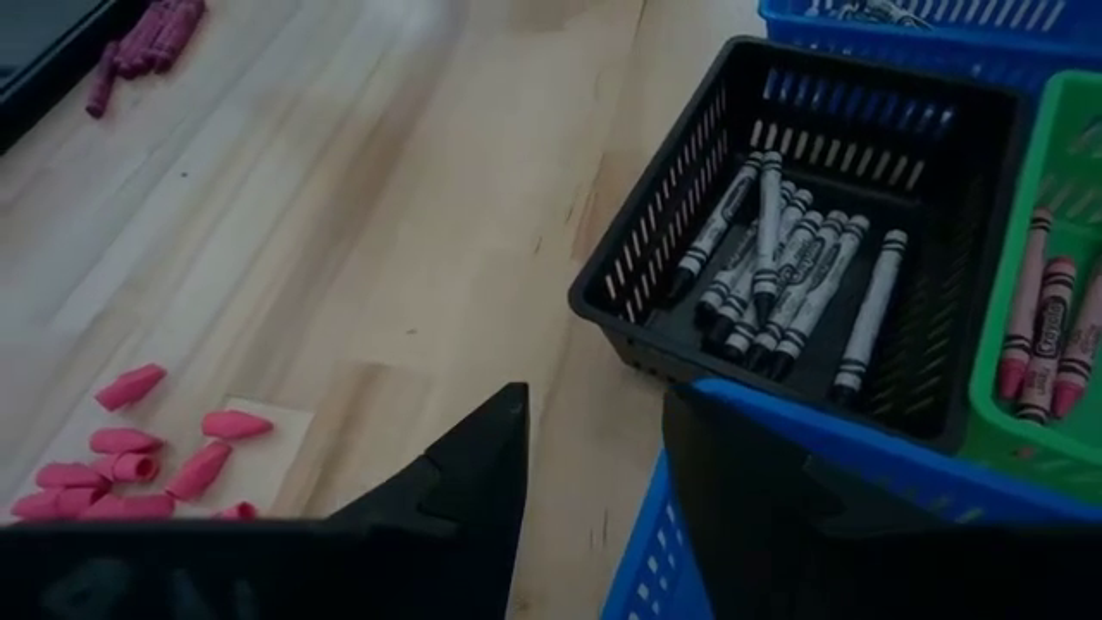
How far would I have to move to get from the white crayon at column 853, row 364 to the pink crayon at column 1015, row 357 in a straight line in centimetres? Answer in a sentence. The vector from the white crayon at column 853, row 364 to the pink crayon at column 1015, row 357 has a length of 5.4 cm.
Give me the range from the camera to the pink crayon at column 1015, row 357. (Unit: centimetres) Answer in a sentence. Judging by eye, the pink crayon at column 1015, row 357 is 19.2 cm from the camera.
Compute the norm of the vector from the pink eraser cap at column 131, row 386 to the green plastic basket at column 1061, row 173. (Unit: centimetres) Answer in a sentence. distance from the pink eraser cap at column 131, row 386 to the green plastic basket at column 1061, row 173 is roughly 39.1 cm
